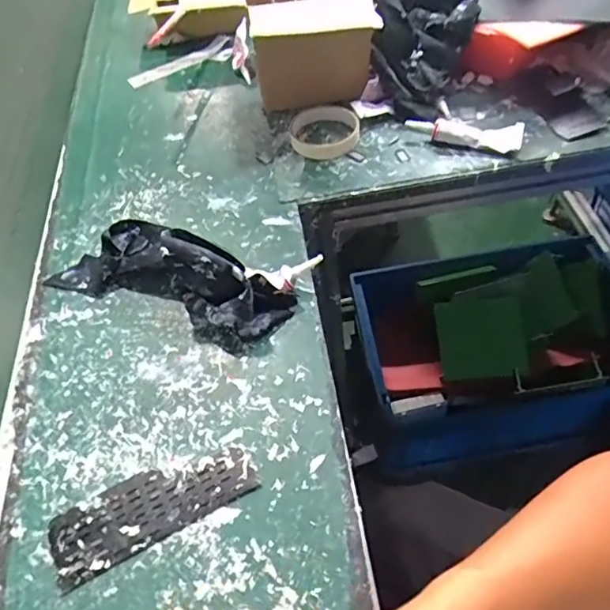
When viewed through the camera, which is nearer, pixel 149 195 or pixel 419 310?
pixel 149 195

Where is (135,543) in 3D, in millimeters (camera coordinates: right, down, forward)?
(-124, 174, 400)

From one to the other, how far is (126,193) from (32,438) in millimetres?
306

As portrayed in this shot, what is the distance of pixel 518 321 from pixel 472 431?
237 mm

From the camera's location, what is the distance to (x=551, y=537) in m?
0.315

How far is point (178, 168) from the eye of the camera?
66.7 cm

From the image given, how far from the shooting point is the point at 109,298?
54.7cm

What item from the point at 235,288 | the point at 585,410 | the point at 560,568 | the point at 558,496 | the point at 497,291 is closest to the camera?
the point at 560,568

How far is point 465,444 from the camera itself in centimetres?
109.0

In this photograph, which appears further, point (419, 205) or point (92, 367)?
point (419, 205)

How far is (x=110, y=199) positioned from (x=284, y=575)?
18.07 inches

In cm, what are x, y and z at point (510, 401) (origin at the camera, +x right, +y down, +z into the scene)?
(38.5, 18.0, 102.3)

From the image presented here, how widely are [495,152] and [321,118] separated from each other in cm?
21.4

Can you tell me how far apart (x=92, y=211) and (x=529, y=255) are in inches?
34.01

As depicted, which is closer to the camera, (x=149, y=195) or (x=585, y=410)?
(x=149, y=195)

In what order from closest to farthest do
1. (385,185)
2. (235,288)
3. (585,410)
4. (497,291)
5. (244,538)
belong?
(244,538)
(235,288)
(385,185)
(585,410)
(497,291)

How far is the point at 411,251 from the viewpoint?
156.1cm

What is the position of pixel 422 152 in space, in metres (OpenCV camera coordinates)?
(0.138, -0.179, 0.643)

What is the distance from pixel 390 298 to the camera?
114.2 centimetres

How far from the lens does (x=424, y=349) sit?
3.734 ft

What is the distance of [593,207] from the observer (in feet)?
4.544

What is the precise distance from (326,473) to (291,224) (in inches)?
10.89

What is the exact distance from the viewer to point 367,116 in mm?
672
